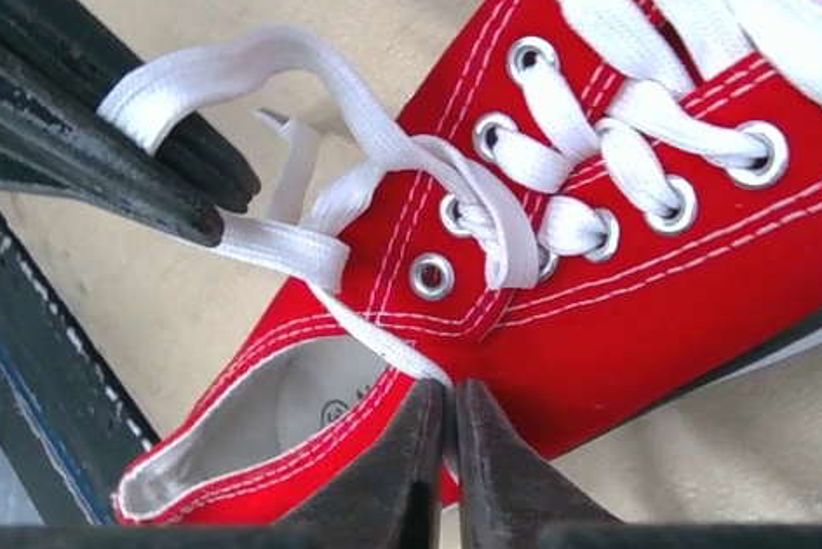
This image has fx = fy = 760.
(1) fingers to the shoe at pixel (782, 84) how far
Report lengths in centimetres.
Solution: Roughly 8.0 centimetres.
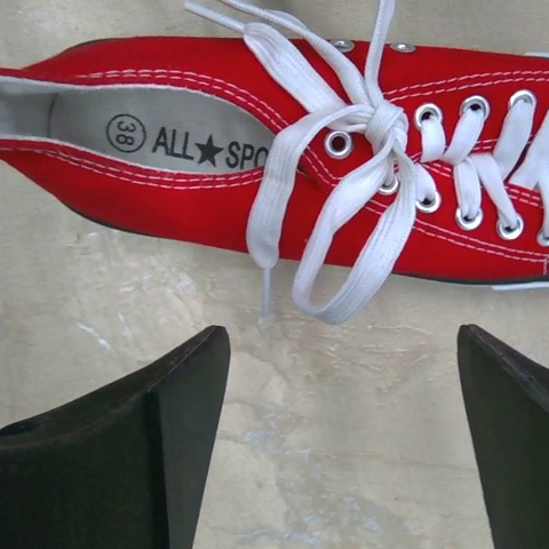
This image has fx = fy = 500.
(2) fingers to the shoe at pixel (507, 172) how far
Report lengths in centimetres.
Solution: Roughly 8.3 centimetres.
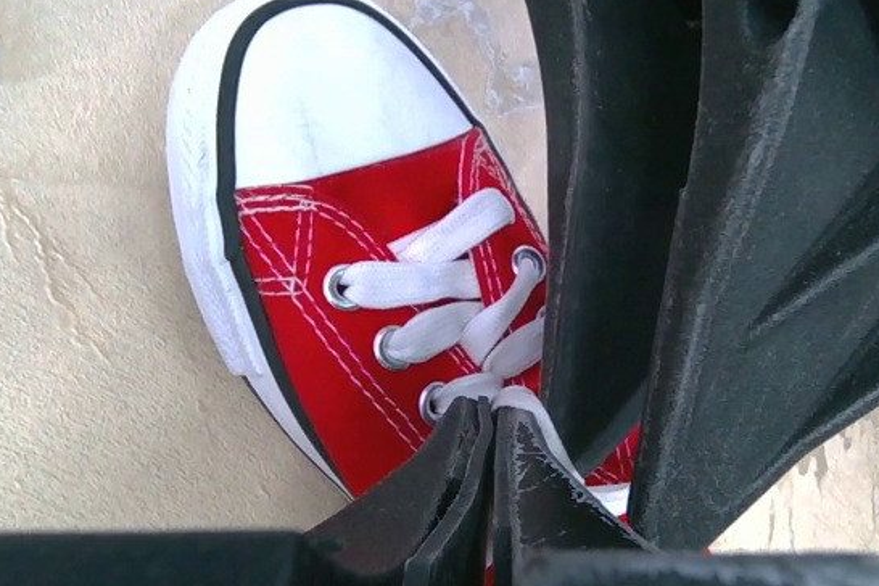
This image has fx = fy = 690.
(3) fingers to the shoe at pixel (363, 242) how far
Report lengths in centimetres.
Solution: Roughly 4.6 centimetres.
